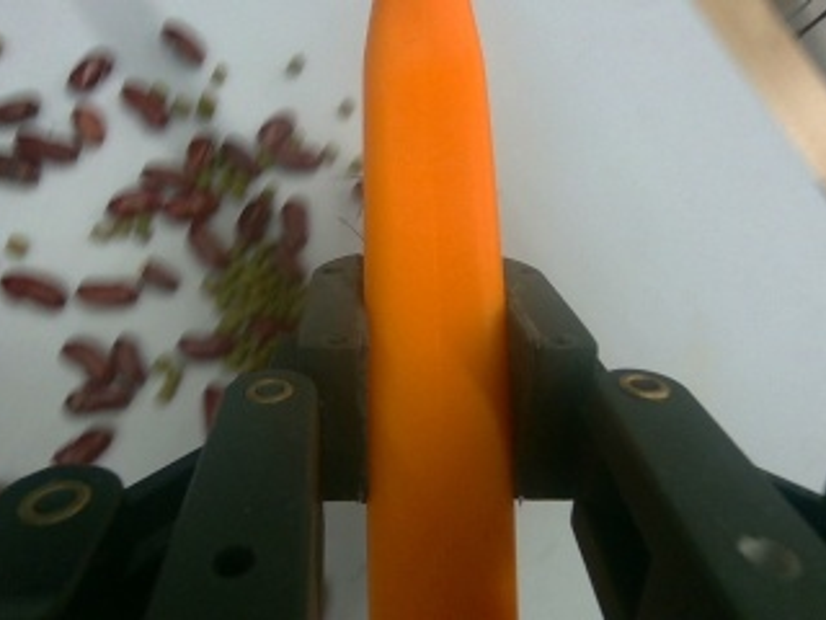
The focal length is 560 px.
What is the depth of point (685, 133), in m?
0.253
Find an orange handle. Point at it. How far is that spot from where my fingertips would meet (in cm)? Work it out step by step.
Where the fingertips would meet: pixel (425, 342), depth ≈ 11.2 cm
Orange handle: pixel (440, 510), depth ≈ 7.8 cm
Forward = object depth - fingertip depth = 7.8 - 11.2 = -3.4 cm
Right of the fingertips ≈ -0.1 cm
Down from the fingertips ≈ 2.1 cm
Distance = sqrt(forward^2 + right^2 + down^2) = sqrt((-3.4)^2 + (-0.1)^2 + 2.1^2) = 4.0 cm
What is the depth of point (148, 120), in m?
0.170
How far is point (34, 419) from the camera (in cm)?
14.1
